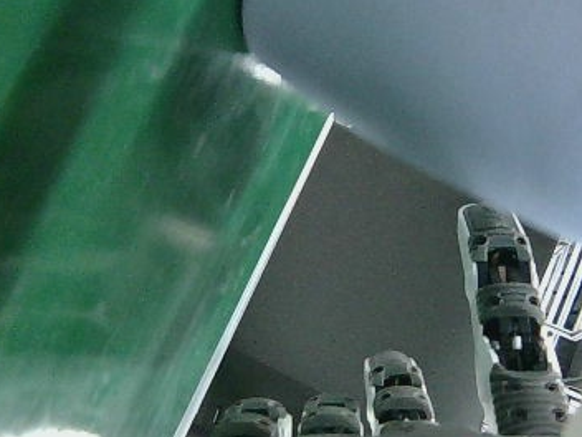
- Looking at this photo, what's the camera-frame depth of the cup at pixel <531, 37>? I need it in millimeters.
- 101 millimetres.
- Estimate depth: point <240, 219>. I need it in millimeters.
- 225 millimetres.
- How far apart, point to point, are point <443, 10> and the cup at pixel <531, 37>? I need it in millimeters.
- 14 millimetres.
